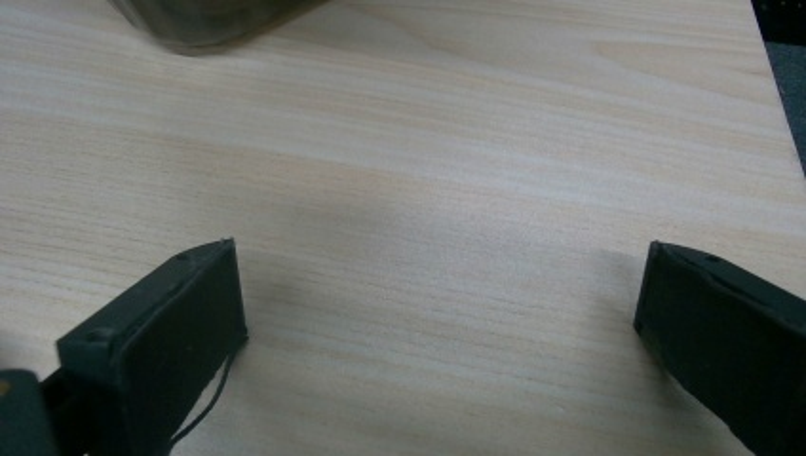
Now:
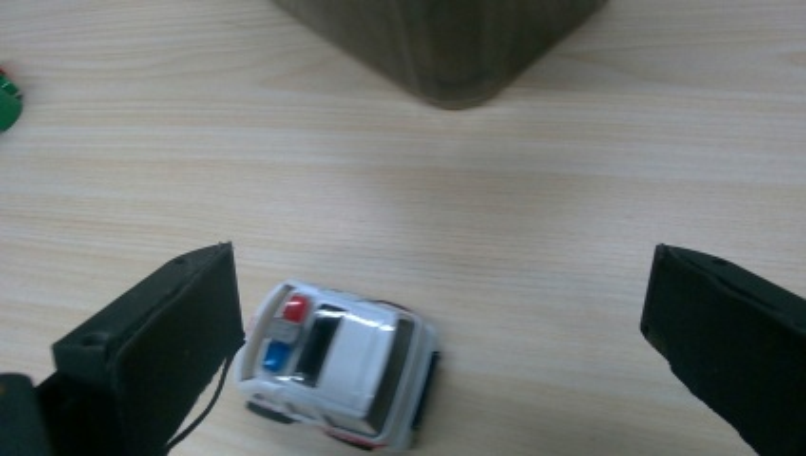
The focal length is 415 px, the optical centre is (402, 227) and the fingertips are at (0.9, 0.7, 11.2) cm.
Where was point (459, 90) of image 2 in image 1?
[194, 29]
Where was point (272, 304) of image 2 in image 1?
out of view
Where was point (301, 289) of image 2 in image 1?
out of view
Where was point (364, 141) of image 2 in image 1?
[48, 81]
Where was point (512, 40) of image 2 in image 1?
out of view
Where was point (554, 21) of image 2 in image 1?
out of view
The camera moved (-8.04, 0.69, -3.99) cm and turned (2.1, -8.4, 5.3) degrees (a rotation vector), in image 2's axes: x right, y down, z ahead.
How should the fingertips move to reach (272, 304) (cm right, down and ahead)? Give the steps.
Same point in image 1: out of view, so can't triangulate
Depth by eye ≈ 11.8 cm
Right of the camera = (x - centre x) × depth / focal length = (272 - 402) × 11.8 / 415 = -3.7 cm
Down from the camera = (y - centre y) × depth / focal length = (304 - 227) × 11.8 / 415 = 2.2 cm
From the fingertips = (right, down, depth) - fingertips = (-3.7, 2.2, 11.8) - (0.9, 0.7, 11.2) = (-4.6, 1.5, 0.6) cm
Would closing now pinch that exact spot? maybe
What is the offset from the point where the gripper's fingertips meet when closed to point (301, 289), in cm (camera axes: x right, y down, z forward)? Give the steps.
Same point in image 1: out of view, so can't triangulate
Depth by eye ≈ 11.8 cm
Right of the camera = (x - centre x) × depth / focal length = (301 - 402) × 11.8 / 415 = -2.9 cm
Down from the camera = (y - centre y) × depth / focal length = (289 - 227) × 11.8 / 415 = 1.8 cm
From the fingertips = (right, down, depth) - fingertips = (-2.9, 1.8, 11.8) - (0.9, 0.7, 11.2) = (-3.8, 1.1, 0.6) cm
Would closing now pinch that exact spot? maybe
